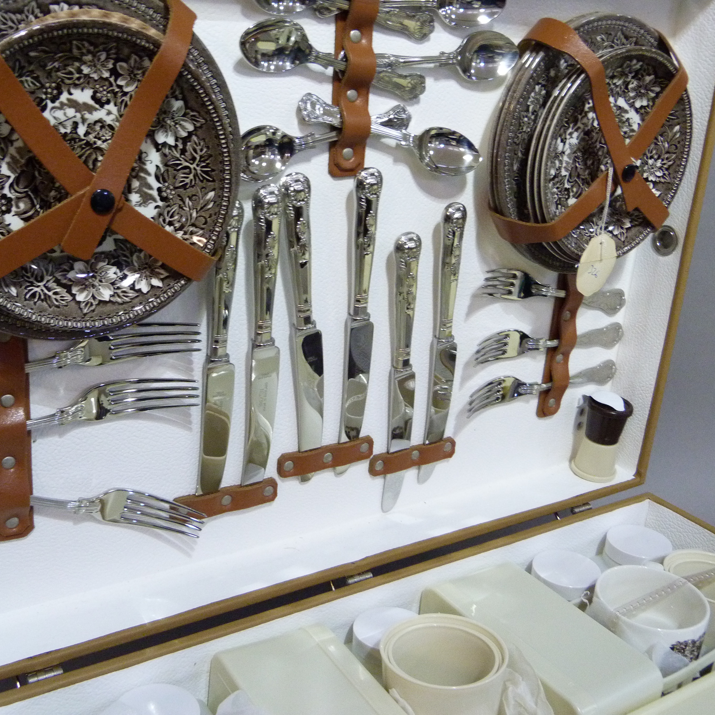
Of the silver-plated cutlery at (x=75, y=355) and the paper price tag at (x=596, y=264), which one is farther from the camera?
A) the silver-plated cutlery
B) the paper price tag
B) the paper price tag
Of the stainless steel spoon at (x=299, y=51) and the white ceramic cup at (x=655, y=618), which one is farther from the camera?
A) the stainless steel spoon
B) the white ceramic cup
B) the white ceramic cup
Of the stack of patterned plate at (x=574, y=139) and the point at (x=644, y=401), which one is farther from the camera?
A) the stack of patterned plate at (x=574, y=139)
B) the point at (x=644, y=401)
B) the point at (x=644, y=401)
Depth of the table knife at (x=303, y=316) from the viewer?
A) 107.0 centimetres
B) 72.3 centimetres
B) 72.3 centimetres
